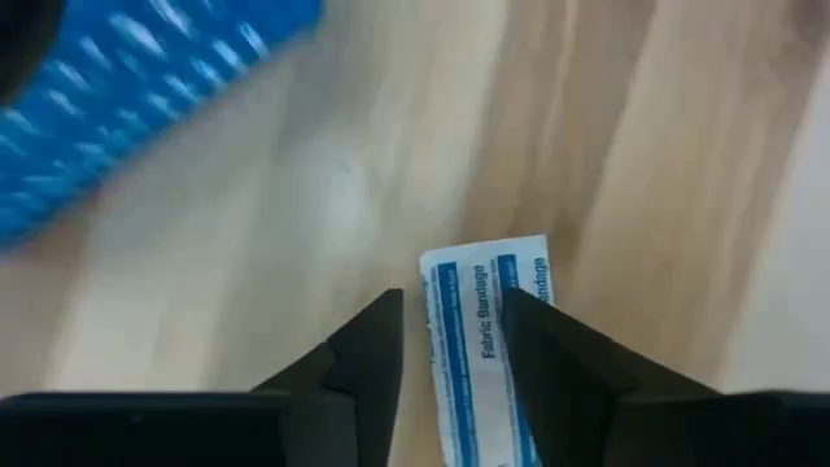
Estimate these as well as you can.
From the hand camera, give the strip at pixel 483,340's vertical offset from the gripper centerline. [centimetres]
down: 1
The strip at pixel 483,340 — depth, in centimetres? Leave out the unit.
11
